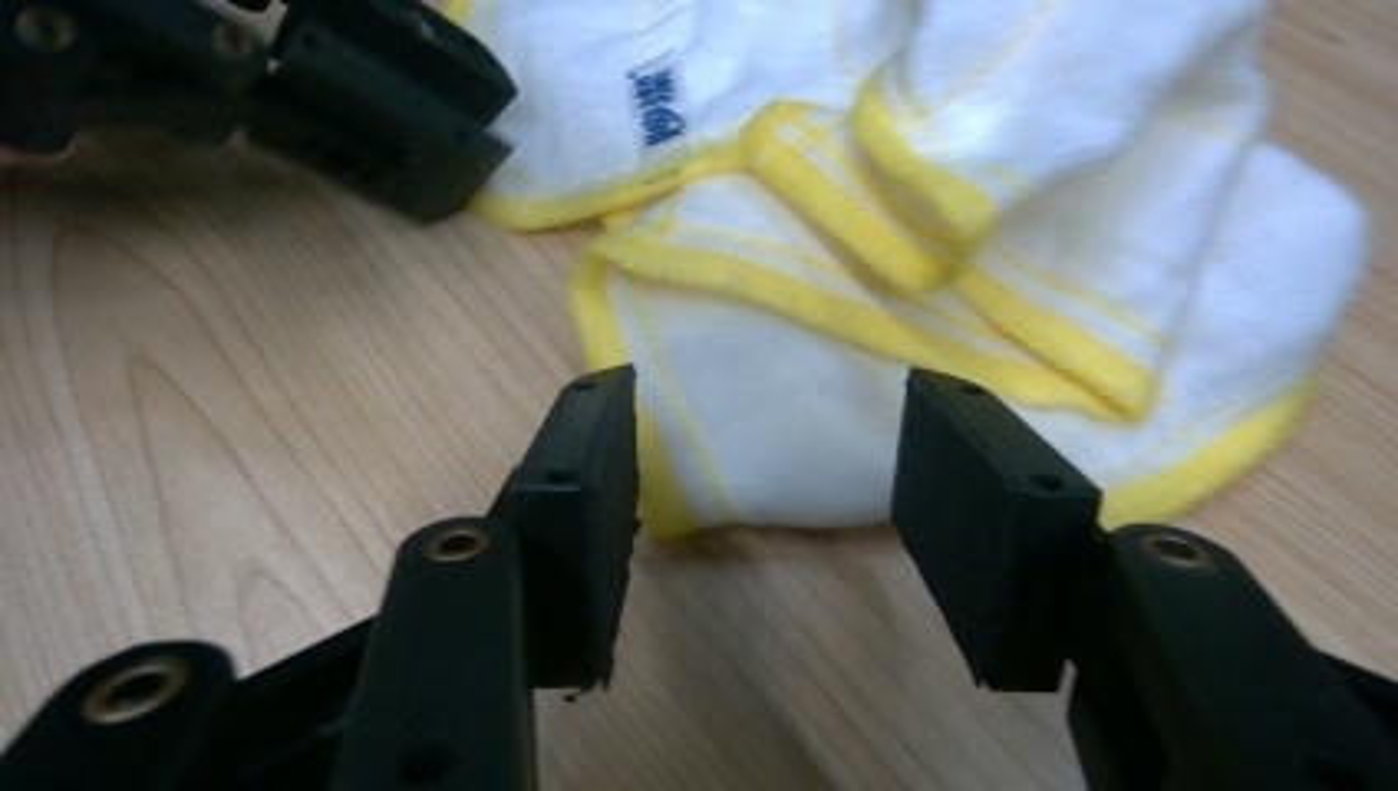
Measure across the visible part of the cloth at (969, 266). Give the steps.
True span ~ 13.7 cm
Endpoints: (578, 266), (1360, 266)
Span in pixels = 1360 - 578 = 782 px
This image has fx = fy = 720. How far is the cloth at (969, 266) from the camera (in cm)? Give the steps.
Distance from the camera = focal length * true span / span in pixels = 720 * 13.7 / 782 = 12.6 cm
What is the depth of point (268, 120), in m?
0.12
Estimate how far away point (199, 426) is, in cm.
12.4
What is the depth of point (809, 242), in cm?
12.8
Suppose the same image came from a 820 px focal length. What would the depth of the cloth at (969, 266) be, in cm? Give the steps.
Distance from the camera = focal length * true span / span in pixels = 820 * 13.7 / 782 = 14.4 cm
